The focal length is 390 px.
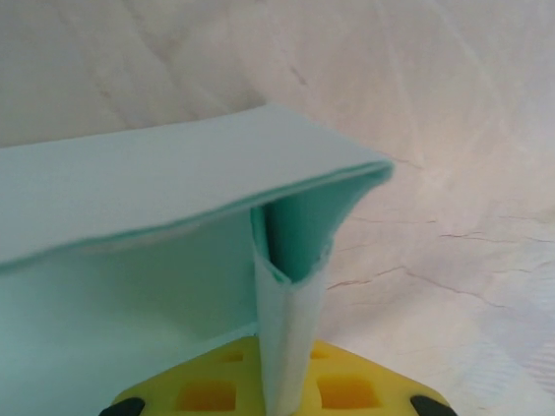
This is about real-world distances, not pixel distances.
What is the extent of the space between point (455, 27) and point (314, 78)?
0.110ft

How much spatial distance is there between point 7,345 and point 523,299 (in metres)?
0.206

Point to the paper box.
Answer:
[104, 198]

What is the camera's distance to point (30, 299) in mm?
71

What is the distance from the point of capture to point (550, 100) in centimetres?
10.9

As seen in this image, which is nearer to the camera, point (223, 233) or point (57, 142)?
point (57, 142)

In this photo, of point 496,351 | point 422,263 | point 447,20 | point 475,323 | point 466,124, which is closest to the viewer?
point 447,20

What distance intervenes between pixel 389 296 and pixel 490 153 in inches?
2.11

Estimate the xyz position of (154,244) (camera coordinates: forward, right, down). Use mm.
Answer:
(76, -25, 7)

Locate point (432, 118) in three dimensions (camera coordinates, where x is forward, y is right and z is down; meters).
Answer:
(0.092, 0.037, -0.021)

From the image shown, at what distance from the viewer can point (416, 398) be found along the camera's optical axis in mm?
62

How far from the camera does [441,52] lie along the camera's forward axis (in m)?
0.082

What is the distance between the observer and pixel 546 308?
21.1cm

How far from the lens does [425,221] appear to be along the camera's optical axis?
11.4 cm

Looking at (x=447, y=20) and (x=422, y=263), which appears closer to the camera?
(x=447, y=20)

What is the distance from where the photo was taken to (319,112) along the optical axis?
7.7 cm

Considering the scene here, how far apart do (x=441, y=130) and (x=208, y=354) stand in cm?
7.5

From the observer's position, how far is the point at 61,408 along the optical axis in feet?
0.295
